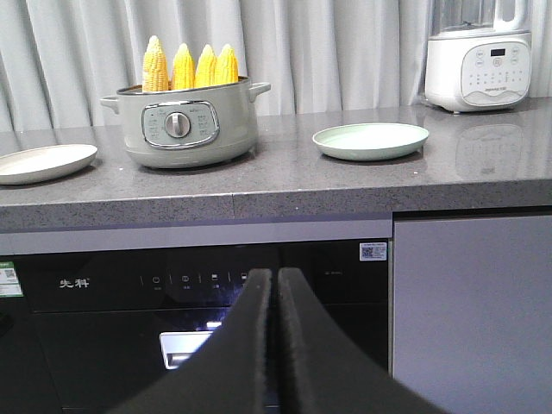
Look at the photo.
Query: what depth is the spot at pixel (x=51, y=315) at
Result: 728 mm
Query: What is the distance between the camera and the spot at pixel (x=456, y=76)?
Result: 949 mm
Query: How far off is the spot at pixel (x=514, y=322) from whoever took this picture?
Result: 661 mm
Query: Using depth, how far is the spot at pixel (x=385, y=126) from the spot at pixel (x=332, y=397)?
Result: 801 mm
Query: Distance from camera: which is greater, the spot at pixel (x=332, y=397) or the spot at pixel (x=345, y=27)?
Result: The spot at pixel (x=345, y=27)
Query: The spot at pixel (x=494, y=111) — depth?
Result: 993 mm
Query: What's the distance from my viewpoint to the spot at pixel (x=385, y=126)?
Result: 821 mm
